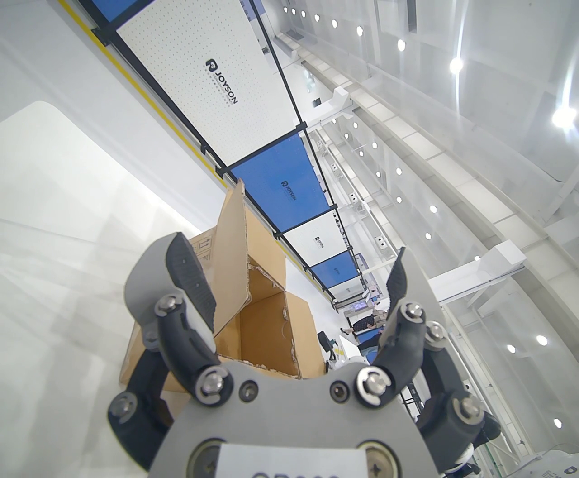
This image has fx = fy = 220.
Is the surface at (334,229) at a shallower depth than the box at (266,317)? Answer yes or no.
No.
